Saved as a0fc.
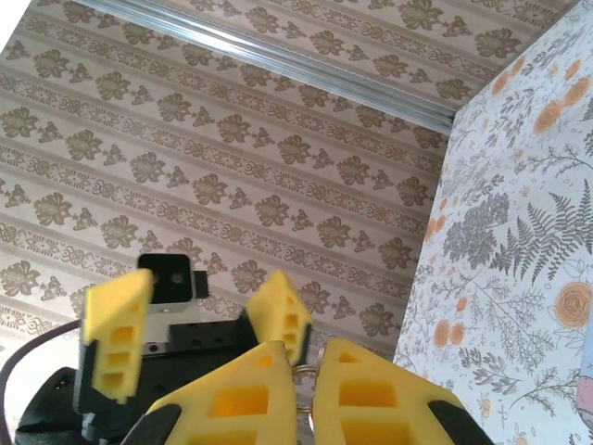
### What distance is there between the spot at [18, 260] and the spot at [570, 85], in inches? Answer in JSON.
{"answer_in": 36}

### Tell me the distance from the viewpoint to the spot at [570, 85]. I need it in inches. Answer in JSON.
{"answer_in": 16}

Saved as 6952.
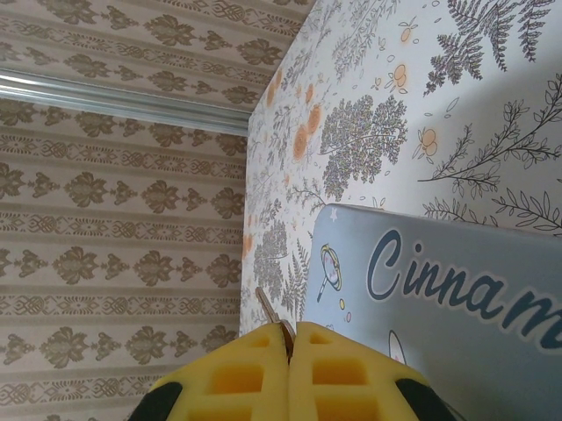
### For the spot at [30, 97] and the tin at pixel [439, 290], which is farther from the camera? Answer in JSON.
{"answer": "spot at [30, 97]"}

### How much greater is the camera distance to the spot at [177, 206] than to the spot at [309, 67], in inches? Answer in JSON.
{"answer_in": 12}

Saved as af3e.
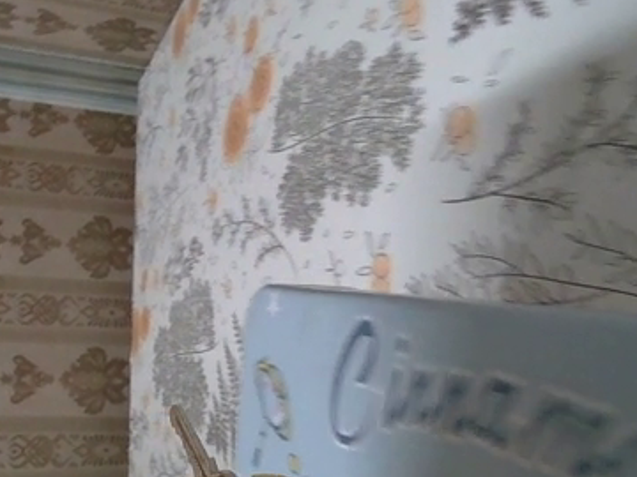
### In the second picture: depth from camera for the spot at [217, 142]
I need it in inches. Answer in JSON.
{"answer_in": 29}

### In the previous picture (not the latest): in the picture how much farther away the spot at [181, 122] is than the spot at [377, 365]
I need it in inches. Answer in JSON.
{"answer_in": 26}

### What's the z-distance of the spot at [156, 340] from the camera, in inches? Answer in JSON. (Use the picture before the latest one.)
{"answer_in": 25}

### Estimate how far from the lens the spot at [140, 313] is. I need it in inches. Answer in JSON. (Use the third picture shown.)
{"answer_in": 24}

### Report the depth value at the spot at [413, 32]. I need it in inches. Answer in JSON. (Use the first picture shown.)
{"answer_in": 25}

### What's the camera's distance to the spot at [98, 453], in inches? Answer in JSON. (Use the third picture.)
{"answer_in": 27}

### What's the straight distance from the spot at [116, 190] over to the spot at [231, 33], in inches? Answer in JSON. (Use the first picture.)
{"answer_in": 16}

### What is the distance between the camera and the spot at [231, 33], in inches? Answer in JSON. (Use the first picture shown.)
{"answer_in": 30}

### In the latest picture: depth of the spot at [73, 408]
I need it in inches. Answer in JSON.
{"answer_in": 27}

